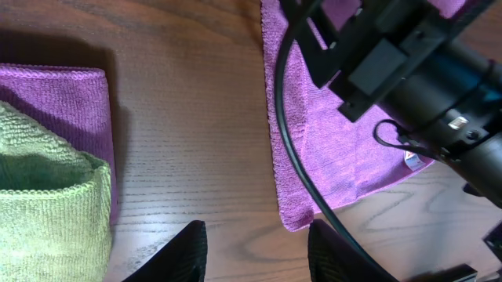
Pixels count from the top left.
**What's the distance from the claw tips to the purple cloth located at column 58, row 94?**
~14.0 centimeters

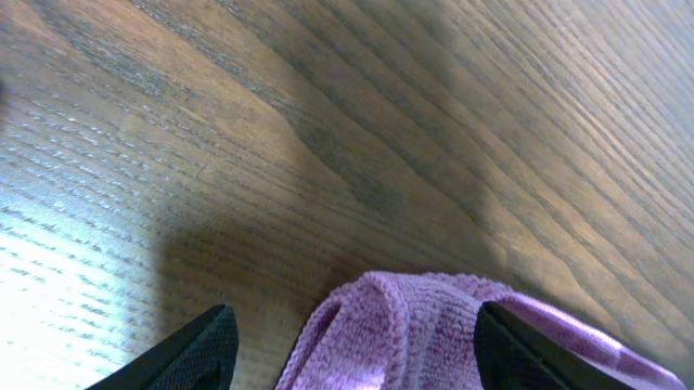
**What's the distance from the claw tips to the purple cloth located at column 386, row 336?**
~2.0 centimeters

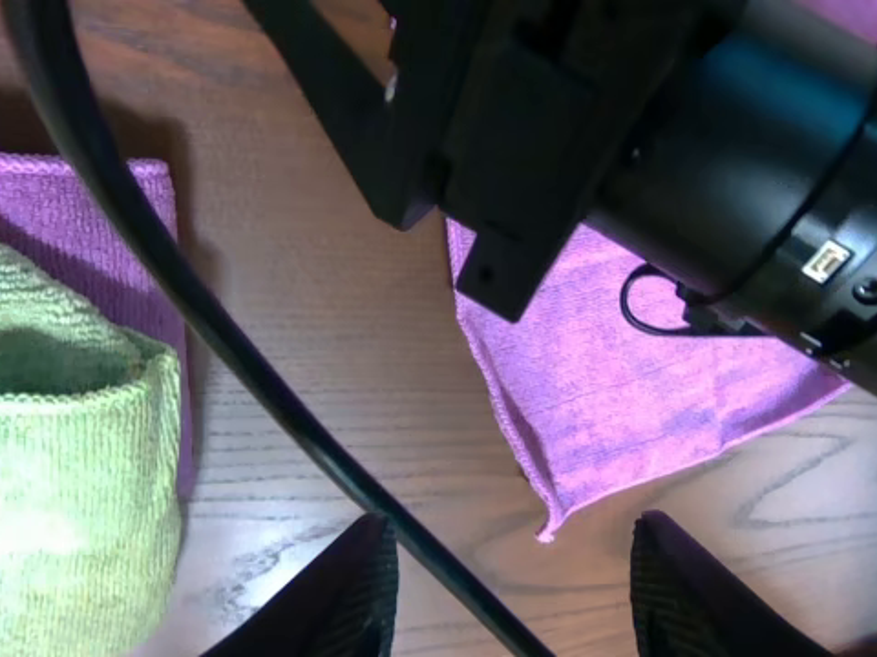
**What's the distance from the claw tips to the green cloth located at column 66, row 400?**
~12.7 centimeters

